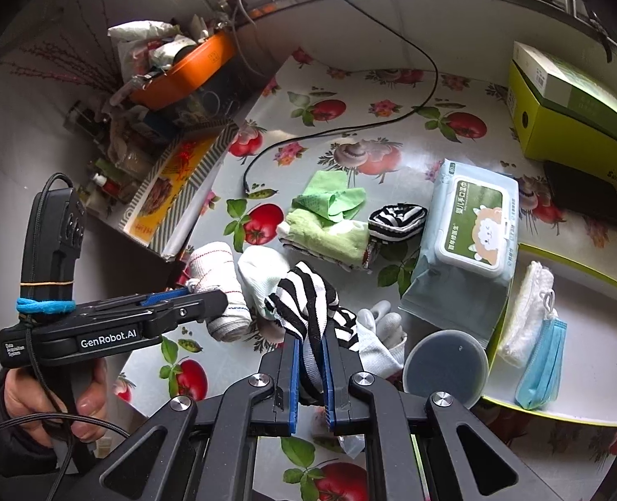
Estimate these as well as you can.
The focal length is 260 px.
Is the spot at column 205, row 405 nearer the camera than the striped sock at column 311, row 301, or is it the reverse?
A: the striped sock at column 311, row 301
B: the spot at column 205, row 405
B
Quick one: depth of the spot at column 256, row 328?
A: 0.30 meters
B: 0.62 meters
A
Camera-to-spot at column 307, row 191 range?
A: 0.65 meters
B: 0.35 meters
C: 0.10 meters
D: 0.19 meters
B
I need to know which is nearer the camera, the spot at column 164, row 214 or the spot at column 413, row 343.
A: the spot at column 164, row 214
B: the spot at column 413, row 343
B
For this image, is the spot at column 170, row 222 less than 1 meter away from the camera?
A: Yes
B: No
A
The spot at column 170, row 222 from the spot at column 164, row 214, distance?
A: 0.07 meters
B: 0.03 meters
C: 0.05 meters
A
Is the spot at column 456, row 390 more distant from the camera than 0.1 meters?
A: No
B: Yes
B
